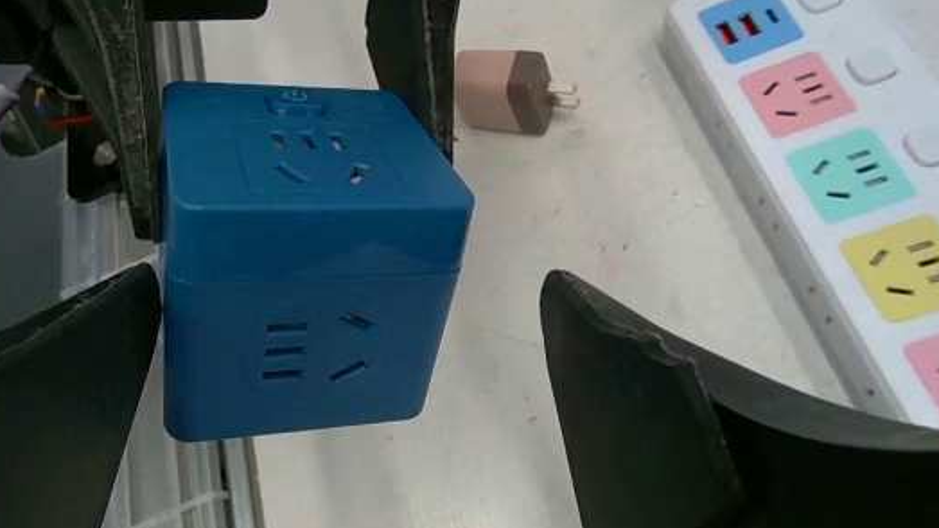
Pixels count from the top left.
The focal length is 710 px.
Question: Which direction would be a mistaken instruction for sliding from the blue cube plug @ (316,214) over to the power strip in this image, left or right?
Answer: left

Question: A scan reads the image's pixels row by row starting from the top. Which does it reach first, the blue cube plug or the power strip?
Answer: the power strip

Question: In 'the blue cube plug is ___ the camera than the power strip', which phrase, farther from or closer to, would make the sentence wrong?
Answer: farther from

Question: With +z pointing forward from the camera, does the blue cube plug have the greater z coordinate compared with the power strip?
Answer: no

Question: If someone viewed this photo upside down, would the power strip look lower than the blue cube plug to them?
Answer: yes

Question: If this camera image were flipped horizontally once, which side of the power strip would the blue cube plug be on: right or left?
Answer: right

